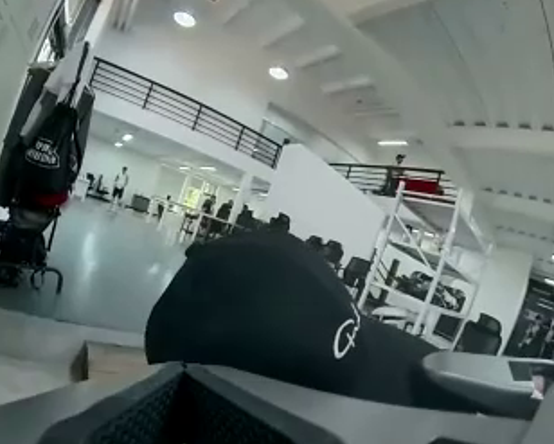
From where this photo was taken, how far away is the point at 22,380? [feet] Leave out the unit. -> 2.7
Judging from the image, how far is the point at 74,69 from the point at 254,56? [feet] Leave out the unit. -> 23.6
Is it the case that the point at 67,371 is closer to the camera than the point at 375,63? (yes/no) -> yes
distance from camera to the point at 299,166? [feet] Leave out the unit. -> 24.6
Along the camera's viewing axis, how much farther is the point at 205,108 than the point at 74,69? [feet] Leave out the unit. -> 19.0
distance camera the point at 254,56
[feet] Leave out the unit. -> 23.5
